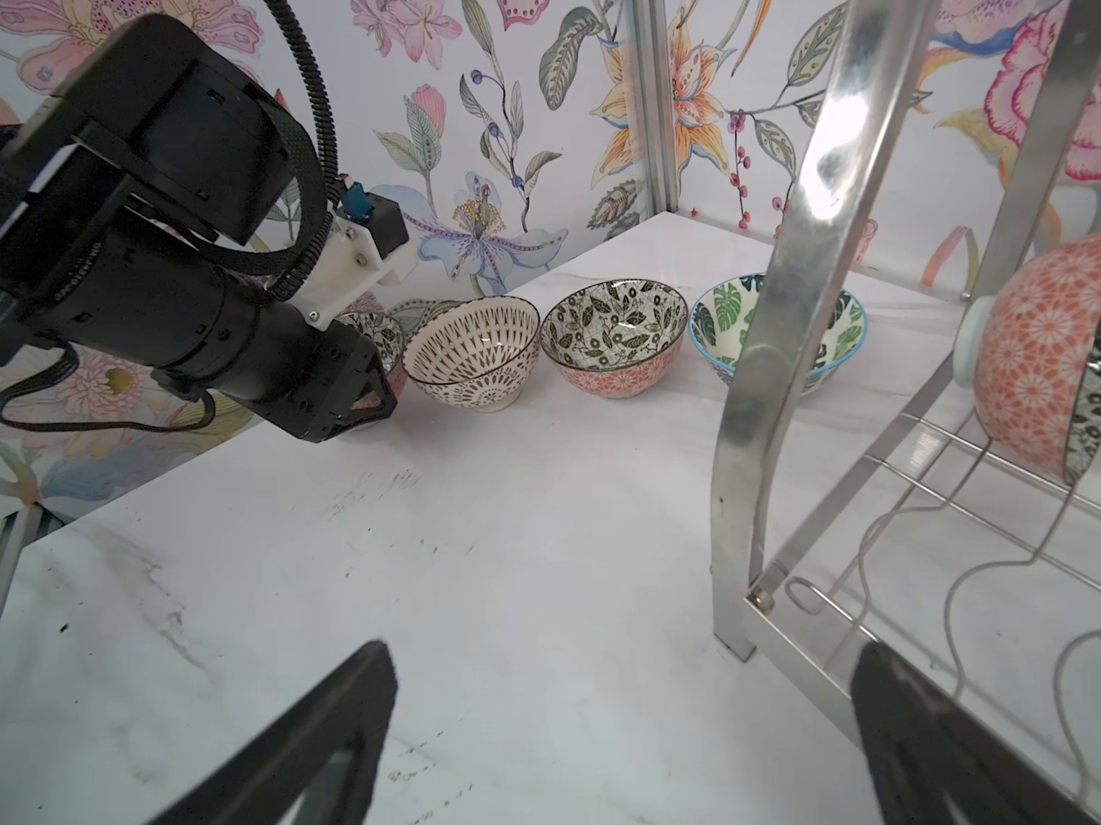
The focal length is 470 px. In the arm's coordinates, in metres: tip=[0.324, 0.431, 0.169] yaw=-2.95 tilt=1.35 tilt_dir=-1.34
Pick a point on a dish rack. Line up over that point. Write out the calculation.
Dish rack: pixel (786, 365)
Where the gripper would land: below the image
Gap right in the image ≈ 0.050 m
Gap up in the image ≈ 0.075 m
Image right, in the arm's axes = (cos(yaw), sin(yaw)) = (cos(-2.95), sin(-2.95)) = (-0.982, -0.190)
Image up, in the arm's axes = (-sin(yaw), cos(yaw)) = (0.190, -0.982)
Move = gap right × image right + gap up × image up = 0.050 × (-0.982, -0.190) + 0.075 × (0.190, -0.982) = (-0.035, -0.083) m
Target = tip + move = (0.324, 0.431) + (-0.035, -0.083) = (0.289, 0.348) m
Distance to move = √((-0.035)² + (-0.083)²) = 0.090 m
Already lined up (within 0.02 m)? 0.090 ≥ 0.02, so no
